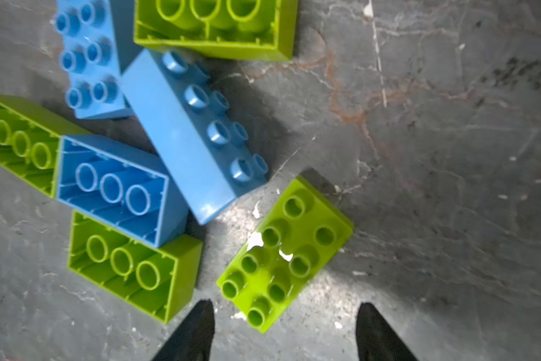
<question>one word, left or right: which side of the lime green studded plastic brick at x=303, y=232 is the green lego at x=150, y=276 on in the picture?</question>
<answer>left</answer>
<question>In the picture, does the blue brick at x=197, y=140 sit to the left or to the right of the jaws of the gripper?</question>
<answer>left</answer>
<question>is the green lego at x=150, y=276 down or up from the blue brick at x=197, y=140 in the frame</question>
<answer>down</answer>
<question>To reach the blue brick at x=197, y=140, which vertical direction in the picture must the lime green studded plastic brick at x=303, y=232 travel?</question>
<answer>up</answer>
